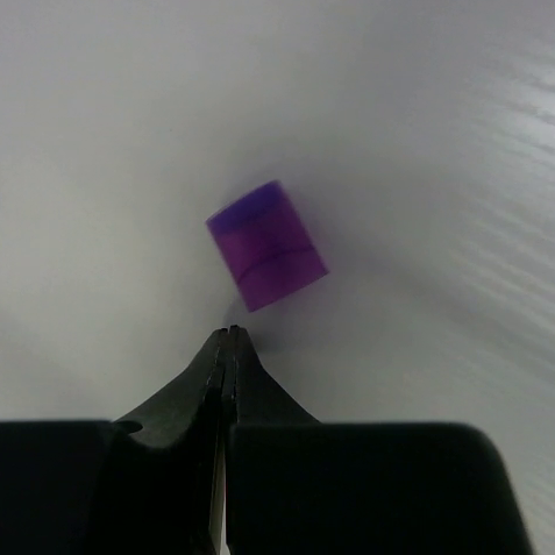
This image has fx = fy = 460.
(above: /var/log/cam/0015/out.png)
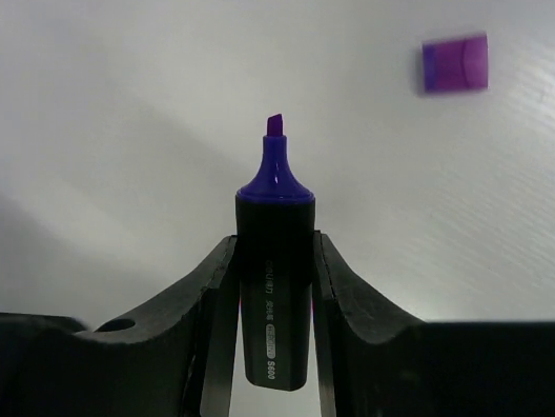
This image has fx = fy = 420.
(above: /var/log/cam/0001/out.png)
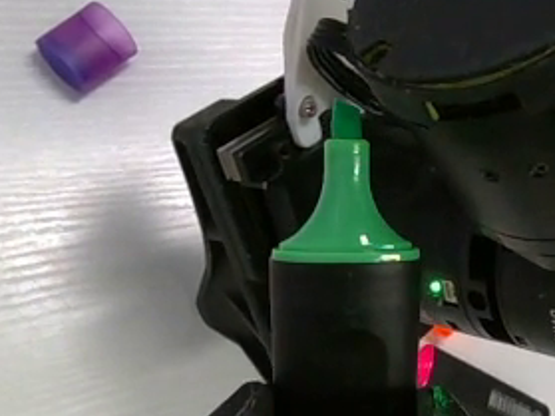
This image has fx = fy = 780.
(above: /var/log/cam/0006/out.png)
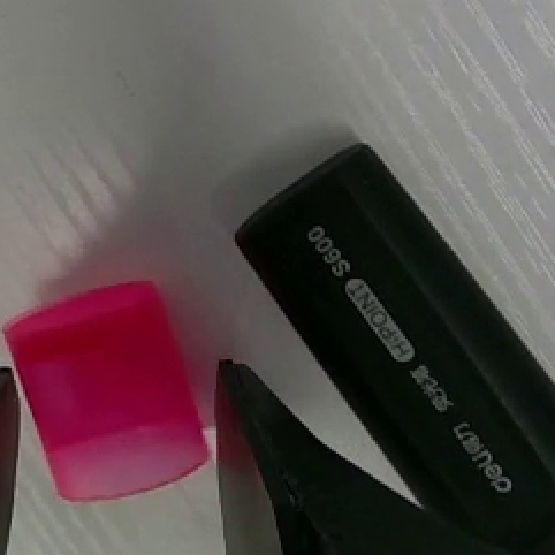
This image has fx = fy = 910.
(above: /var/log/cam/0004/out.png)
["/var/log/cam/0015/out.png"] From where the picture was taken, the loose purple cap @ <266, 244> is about 135 mm away.
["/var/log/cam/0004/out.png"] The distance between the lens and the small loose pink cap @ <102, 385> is 140 mm.
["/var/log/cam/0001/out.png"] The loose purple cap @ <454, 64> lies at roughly 198 mm from the camera.
